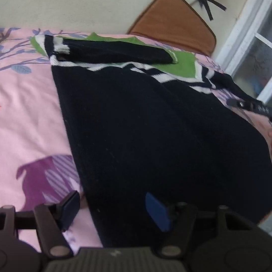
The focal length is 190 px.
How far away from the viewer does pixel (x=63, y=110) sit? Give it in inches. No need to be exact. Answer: 8
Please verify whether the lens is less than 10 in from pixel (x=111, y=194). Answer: yes
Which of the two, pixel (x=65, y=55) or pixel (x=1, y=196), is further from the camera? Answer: pixel (x=65, y=55)
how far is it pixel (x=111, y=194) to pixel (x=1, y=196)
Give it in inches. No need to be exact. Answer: 4
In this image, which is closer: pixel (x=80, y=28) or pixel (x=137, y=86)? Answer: pixel (x=137, y=86)
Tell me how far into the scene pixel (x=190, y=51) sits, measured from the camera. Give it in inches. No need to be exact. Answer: 27
